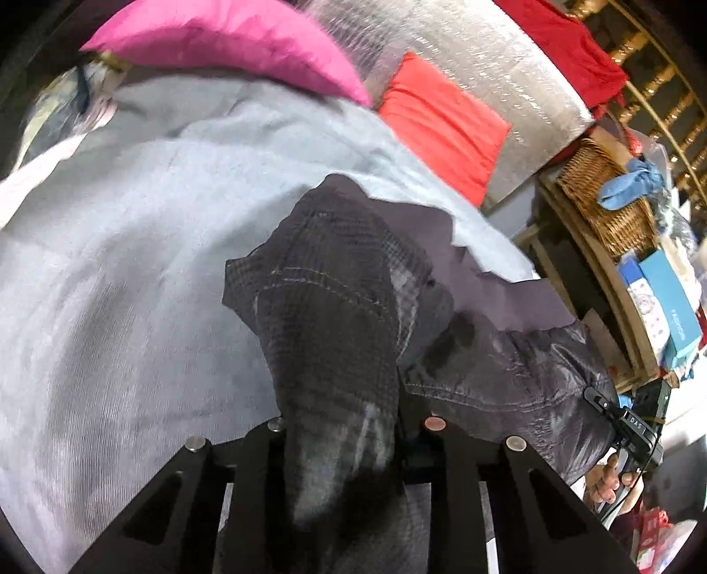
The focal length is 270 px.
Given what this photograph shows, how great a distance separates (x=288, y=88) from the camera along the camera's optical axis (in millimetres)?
283

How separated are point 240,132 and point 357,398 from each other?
345 mm

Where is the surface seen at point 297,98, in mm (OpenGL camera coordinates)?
(-77, 287, -295)

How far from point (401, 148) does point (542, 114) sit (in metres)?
0.611

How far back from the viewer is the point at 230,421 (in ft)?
0.459

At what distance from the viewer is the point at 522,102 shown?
0.541 m

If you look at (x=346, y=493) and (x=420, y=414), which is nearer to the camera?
(x=346, y=493)

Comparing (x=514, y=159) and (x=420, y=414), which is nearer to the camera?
(x=420, y=414)

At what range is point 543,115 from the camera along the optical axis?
54.5 centimetres

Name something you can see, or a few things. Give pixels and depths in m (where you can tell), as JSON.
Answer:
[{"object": "grey blanket", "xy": [133, 274], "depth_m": 0.143}, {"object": "wicker basket", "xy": [594, 178]}, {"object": "large dark checked garment", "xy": [336, 318], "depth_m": 0.097}, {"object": "pink pillow", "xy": [230, 49]}, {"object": "red cushion", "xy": [438, 119], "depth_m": 0.555}]

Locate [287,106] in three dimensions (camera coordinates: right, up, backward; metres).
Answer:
(-0.089, 0.268, -0.291)

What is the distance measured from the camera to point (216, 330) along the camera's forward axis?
0.163m

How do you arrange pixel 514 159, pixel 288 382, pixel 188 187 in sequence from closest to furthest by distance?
pixel 288 382 < pixel 188 187 < pixel 514 159

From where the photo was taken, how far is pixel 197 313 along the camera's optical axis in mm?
161

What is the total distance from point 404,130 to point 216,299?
58.7 cm

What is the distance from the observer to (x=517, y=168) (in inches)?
28.82

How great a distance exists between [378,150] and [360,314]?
388mm

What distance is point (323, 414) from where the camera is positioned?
0.077 metres
